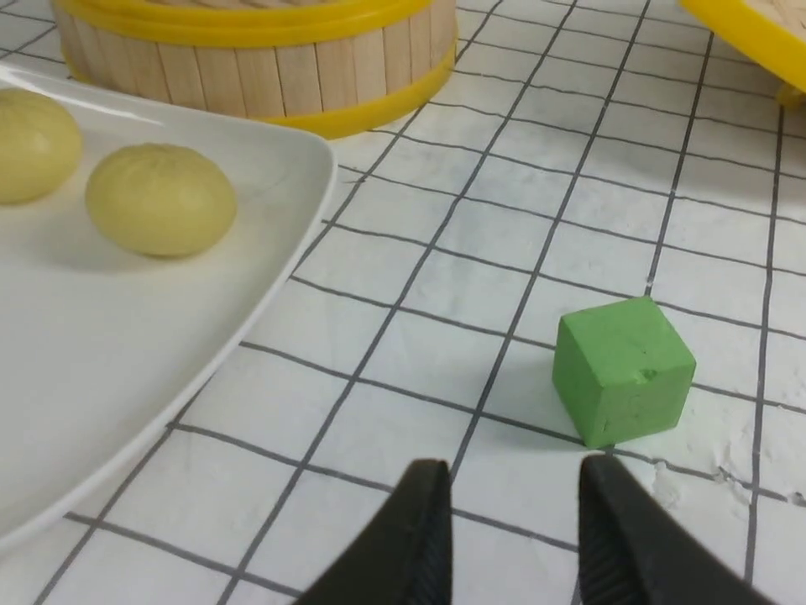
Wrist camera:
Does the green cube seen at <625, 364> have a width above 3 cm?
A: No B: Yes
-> B
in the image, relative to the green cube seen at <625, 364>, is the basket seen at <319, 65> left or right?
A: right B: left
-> B
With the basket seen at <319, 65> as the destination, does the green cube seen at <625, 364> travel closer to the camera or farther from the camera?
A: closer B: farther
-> B
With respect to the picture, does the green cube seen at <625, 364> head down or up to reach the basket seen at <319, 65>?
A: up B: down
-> A
